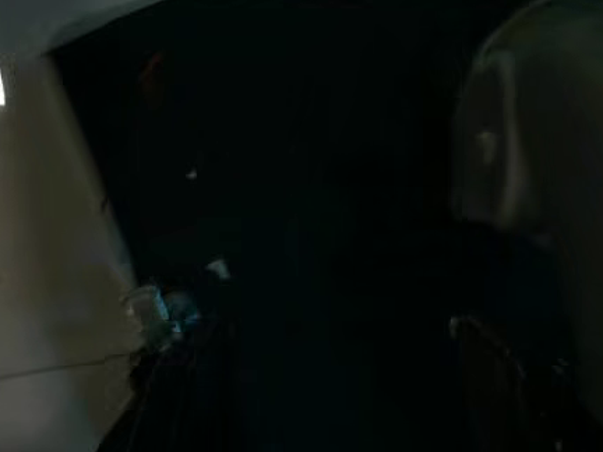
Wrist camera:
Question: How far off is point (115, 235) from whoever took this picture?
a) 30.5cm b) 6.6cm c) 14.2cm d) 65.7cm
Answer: d) 65.7cm

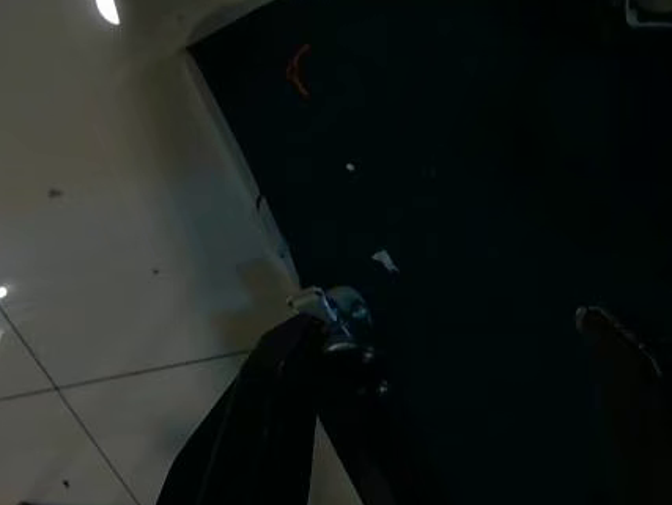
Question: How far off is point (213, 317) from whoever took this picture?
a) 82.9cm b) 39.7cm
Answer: a) 82.9cm

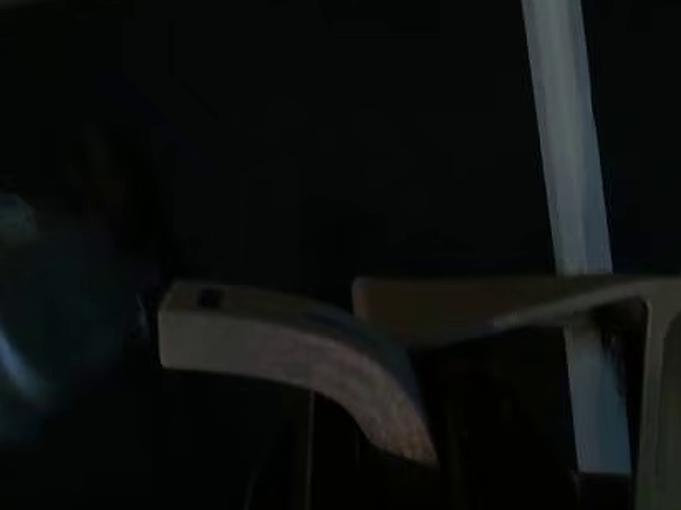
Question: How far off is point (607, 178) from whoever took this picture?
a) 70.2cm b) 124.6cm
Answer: a) 70.2cm

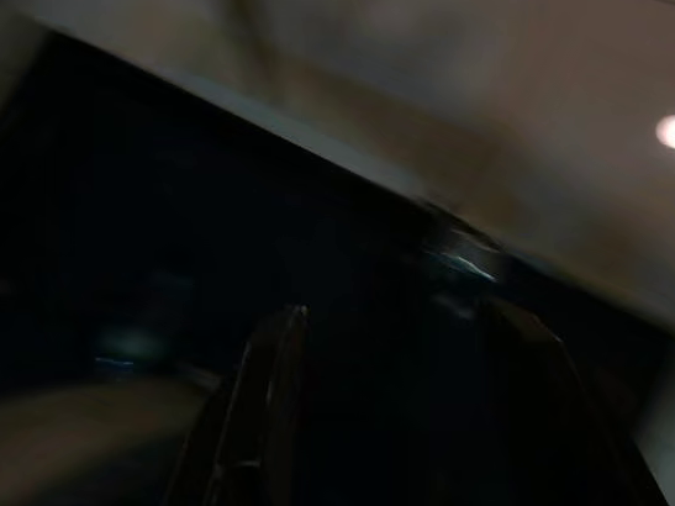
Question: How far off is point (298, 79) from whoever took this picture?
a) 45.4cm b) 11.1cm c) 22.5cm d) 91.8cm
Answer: d) 91.8cm

